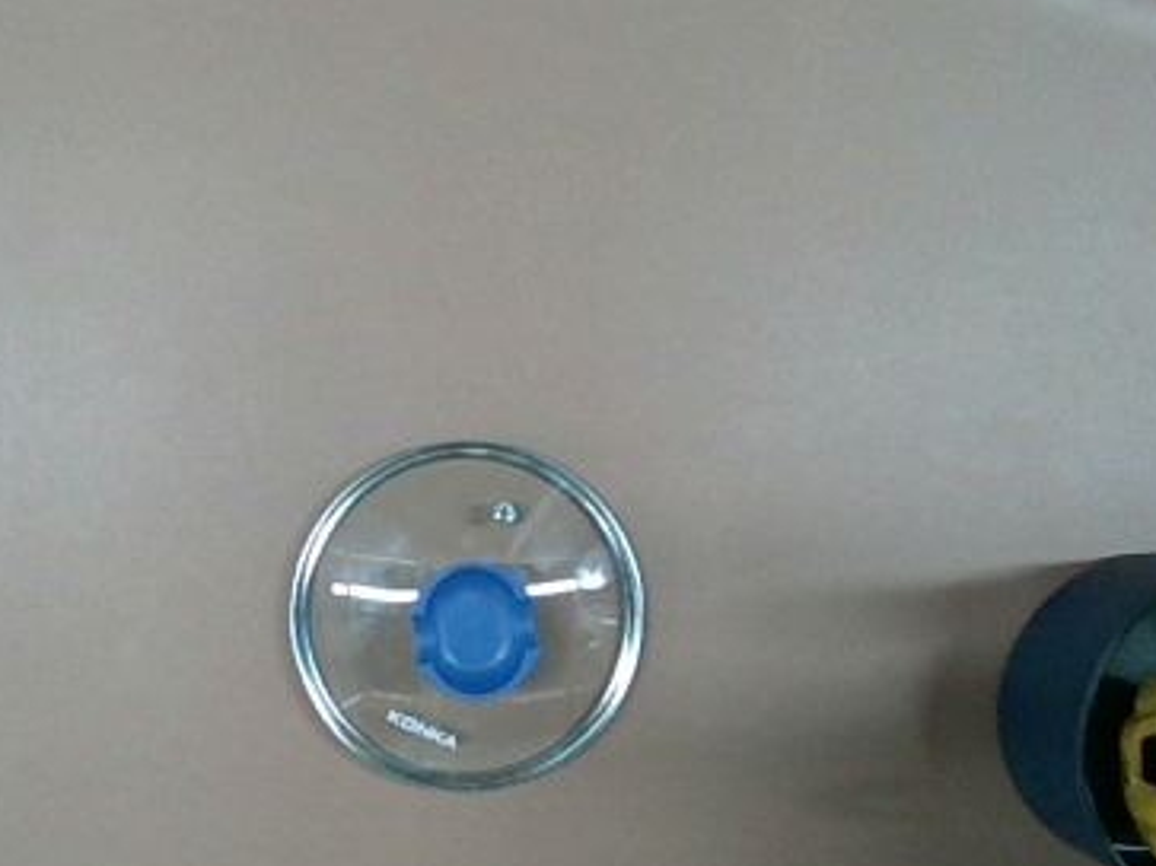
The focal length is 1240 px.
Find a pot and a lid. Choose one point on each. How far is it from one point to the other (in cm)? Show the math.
Pot: pixel (1062, 708), depth: about 55.6 cm
Lid: pixel (466, 612), depth: about 56.2 cm
Difference in the image plane: about 27.3 cm
Depth difference = 56.2 - 55.6 = 0.6 cm
Total distance = sqrt(difference in the image plane^2 + depth difference^2) = sqrt(27.3^2 + 0.6^2) = 27.3 cm
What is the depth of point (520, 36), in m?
0.607
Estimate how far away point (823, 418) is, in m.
0.616
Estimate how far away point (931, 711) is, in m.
0.623
